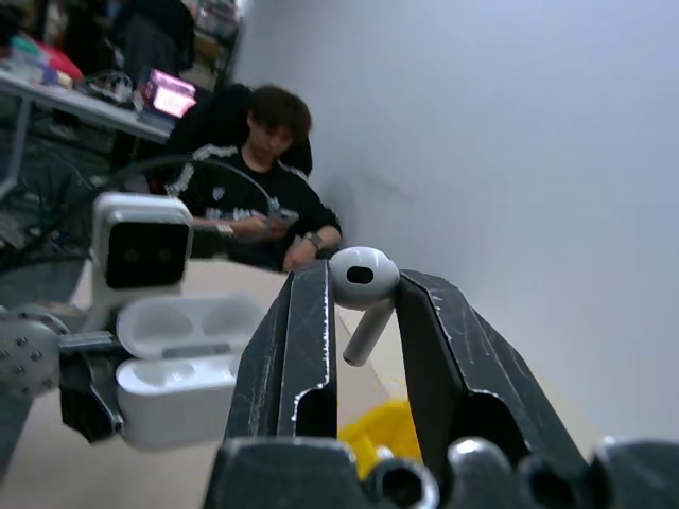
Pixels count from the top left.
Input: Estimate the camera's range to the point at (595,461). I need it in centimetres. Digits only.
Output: 4.8
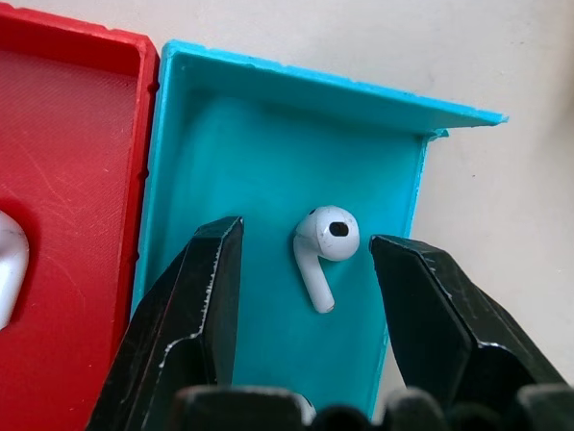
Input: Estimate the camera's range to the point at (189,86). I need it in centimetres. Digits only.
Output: 9.5
